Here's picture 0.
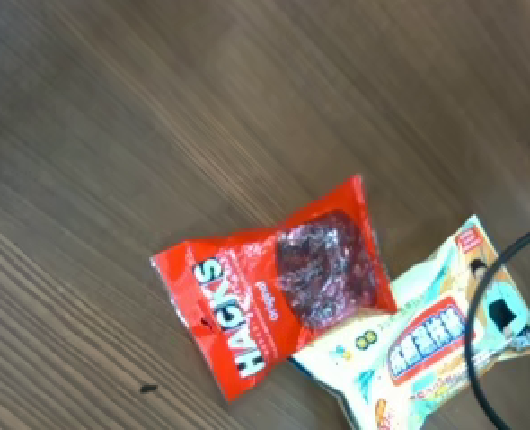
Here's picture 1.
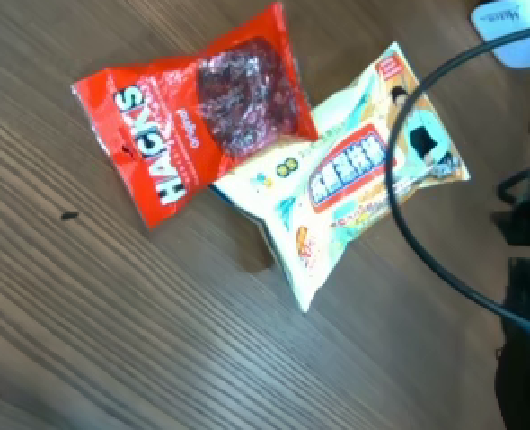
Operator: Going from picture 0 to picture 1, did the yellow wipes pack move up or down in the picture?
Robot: Up
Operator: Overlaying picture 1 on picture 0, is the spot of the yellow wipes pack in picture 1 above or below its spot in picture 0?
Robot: Above
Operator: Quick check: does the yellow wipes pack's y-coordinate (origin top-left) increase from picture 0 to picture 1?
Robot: No
